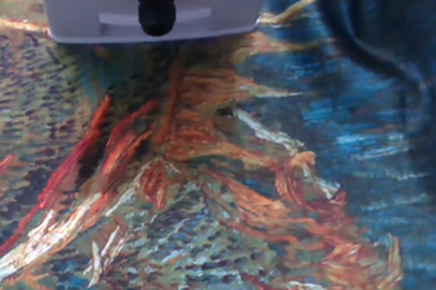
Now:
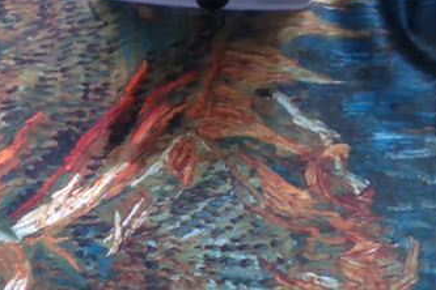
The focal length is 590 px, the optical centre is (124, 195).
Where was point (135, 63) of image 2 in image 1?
[97, 98]
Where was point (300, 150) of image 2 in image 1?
[267, 162]
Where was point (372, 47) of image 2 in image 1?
[322, 56]
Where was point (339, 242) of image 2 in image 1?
[319, 247]
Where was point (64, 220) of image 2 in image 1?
[42, 256]
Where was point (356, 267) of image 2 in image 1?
[339, 270]
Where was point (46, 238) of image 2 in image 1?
[26, 277]
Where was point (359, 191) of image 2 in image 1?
[331, 195]
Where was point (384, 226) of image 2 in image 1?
[360, 226]
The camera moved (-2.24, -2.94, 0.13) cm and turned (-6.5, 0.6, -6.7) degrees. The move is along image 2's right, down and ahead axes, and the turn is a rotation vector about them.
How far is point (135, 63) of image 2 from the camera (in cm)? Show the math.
In image 1: (97, 98)
Lens distortion: small
With the camera's turn undone = (97, 98) rotated by (6.5, -0.6, 6.7) degrees = (106, 25)
Disparity in y = 25 − 63 = -38 px
Pixels from centre = 25 − 195 = -170 px
Depth = (focal length × move down − pixels from centre × move ahead) ÷ disparity = (590 × (-2.94) − (-170) × 0.13) ÷ (-38) = (-1734.6 − (-22.1)) ÷ (-38) = -1712.5 ÷ (-38) = 45.1 cm
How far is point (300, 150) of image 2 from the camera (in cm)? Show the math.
In image 1: (267, 162)
Lens distortion: small
With the camera's turn undone = (267, 162) rotated by (6.5, -0.6, 6.7) degrees = (269, 111)
Disparity in y = 111 − 150 = -39 px
Pixels from centre = 111 − 195 = -84 px
Depth = (focal length × move down − pixels from centre × move ahead) ÷ disparity = (590 × (-2.94) − (-84) × 0.13) ÷ (-39) = (-1734.6 − (-10.92)) ÷ (-39) = -1723.68 ÷ (-39) = 44.2 cm
